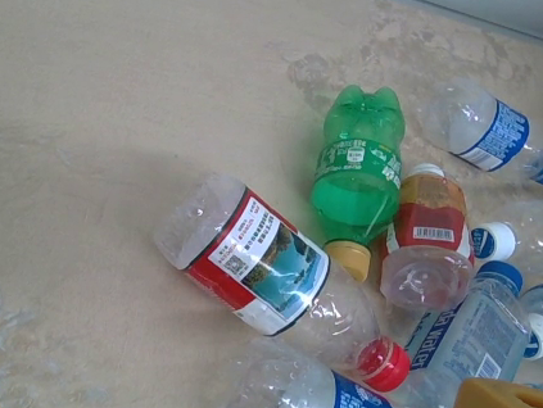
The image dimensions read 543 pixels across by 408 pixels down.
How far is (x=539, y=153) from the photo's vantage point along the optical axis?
503mm

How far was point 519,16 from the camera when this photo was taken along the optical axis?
2.475ft

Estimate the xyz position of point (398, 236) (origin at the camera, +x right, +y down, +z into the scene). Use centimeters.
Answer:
(8.5, 2.2, 34.8)

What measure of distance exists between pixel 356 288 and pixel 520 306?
0.153m

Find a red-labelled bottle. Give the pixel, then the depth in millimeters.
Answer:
(254, 255), 266 millimeters

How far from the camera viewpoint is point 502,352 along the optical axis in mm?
338

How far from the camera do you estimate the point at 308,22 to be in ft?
1.627

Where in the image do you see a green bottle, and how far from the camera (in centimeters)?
(358, 161), 35.1 centimeters

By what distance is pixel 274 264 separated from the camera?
0.884 feet

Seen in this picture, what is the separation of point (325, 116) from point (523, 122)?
0.186 meters

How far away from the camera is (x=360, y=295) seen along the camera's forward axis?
0.994 feet

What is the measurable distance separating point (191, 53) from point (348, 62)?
167mm

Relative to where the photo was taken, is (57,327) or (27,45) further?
(27,45)

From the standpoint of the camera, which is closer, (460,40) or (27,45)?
(27,45)

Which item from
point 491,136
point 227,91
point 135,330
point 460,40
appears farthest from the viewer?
point 460,40

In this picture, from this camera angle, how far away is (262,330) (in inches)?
11.25

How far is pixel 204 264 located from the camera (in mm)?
264

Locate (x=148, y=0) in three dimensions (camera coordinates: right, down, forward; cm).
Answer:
(-10.1, -16.7, 40.7)

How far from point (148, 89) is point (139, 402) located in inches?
8.62
